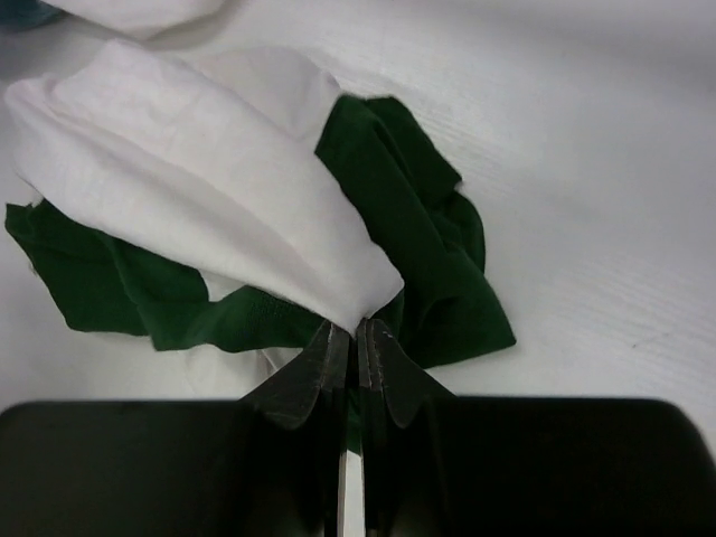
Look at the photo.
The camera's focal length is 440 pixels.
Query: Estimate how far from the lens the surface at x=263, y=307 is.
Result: That's 0.199 metres.
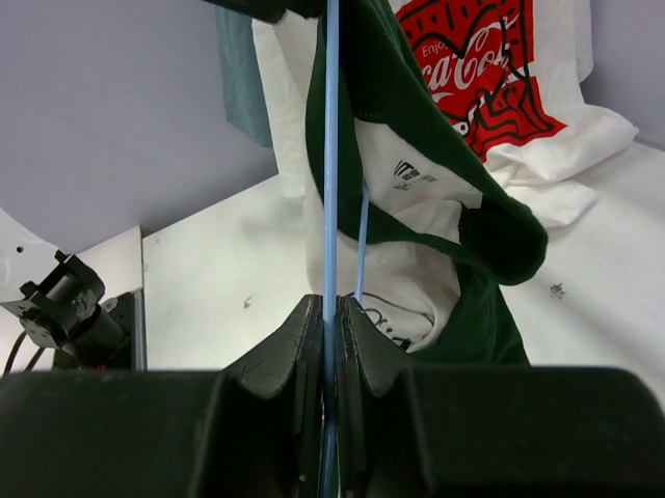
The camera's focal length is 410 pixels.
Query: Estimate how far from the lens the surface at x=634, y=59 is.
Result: That's 0.532 metres.
